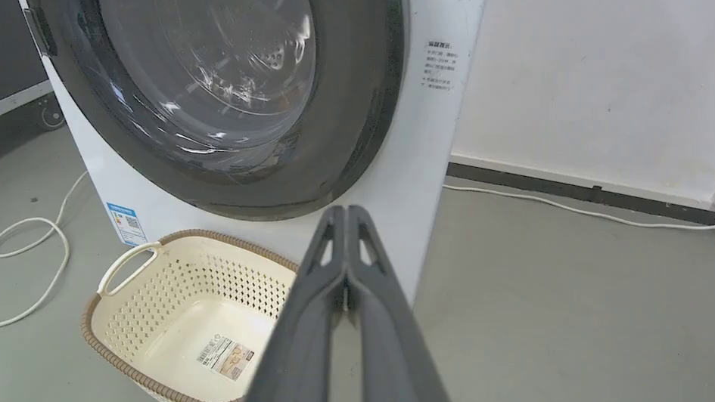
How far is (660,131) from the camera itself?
84.5 cm

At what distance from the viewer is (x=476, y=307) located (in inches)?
28.67

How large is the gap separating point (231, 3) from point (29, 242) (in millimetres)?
776

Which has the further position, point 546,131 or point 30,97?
point 30,97

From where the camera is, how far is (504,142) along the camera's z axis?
0.959 m

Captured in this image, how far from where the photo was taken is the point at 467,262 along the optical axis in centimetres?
81.7

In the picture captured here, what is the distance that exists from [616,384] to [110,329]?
0.801m

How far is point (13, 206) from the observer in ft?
2.907

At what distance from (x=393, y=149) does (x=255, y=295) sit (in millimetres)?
386

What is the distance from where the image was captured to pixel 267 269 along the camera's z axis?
0.612 meters

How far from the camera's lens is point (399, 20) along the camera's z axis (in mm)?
316

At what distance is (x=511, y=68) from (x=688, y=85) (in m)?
0.357

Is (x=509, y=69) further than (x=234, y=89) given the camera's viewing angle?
Yes

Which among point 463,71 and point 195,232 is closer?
point 463,71

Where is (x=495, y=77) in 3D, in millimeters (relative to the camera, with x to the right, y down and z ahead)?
(320, -288, 875)

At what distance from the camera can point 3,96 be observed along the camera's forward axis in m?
0.986

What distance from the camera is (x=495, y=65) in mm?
858

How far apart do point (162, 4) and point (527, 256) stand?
2.705 ft

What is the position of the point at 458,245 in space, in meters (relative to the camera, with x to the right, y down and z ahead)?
(0.228, 0.101, 0.857)

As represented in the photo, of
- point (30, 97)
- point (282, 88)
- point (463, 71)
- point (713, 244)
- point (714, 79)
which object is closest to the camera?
point (463, 71)

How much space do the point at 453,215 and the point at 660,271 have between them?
447mm

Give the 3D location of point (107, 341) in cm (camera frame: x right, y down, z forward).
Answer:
(-35.6, 20.2, 50.4)

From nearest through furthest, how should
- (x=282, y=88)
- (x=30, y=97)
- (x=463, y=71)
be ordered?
(x=463, y=71)
(x=282, y=88)
(x=30, y=97)
